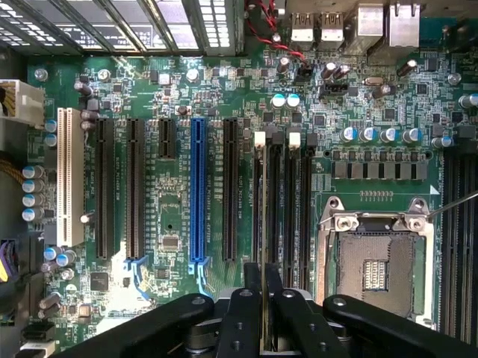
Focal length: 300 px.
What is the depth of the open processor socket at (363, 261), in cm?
19.8
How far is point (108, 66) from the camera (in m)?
0.193
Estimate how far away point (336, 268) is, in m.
0.192
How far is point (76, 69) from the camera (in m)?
0.193
